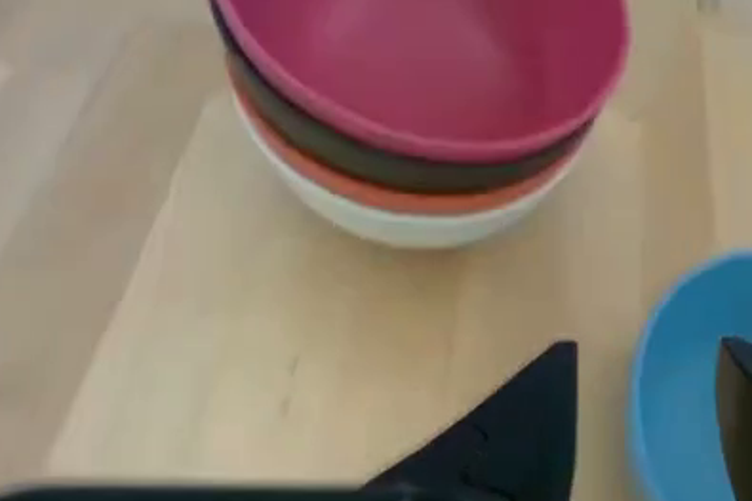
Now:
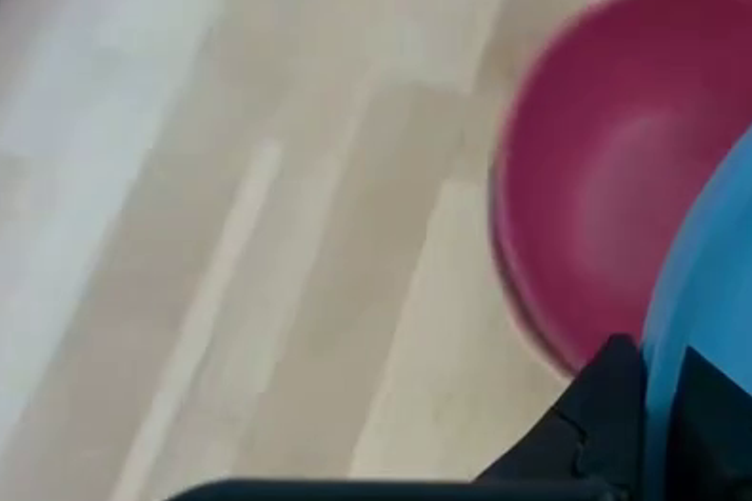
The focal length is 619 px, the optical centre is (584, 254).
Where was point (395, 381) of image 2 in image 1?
[150, 282]
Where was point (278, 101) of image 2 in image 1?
[4, 25]
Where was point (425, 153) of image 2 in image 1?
[184, 71]
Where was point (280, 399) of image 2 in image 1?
out of view
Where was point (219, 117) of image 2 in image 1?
out of view
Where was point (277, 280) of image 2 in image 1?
out of view
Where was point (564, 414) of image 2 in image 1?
on the gripper
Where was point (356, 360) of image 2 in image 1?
[101, 264]
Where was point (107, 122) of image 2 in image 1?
out of view
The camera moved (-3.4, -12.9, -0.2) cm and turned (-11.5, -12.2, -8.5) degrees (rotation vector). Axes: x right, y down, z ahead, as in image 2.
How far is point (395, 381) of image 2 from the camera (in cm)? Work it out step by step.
Match in image 1: (150, 282)
Lens distortion: small
Corrected for the turn = (150, 282) rotated by (11.5, 12.2, 8.5) degrees = (326, 111)
Disparity in y = 111 - 381 = -270 px
Pixels from centre = 111 - 254 = -143 px
Depth = (focal length * move down - pixels from centre * move ahead) / disparity = (619 * (-12.9) - (-143) * (-0.2)) / (-270) = (-7985.1 - 28.6) / (-270) = -8013.7 / (-270) = 29.7 cm
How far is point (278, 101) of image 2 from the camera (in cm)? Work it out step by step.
Match in image 1: (4, 25)
Lens distortion: small
Corrected for the turn = (4, 25) rotated by (11.5, 12.2, 8.5) degrees = (213, -152)
Disparity in y = -152 - 101 = -253 px
Pixels from centre = -152 - 254 = -406 px
Depth = (focal length * move down - pixels from centre * move ahead) / disparity = (619 * (-12.9) - (-406) * (-0.2)) / (-253) = (-7985.1 - 81.2) / (-253) = -8066.3 / (-253) = 31.9 cm
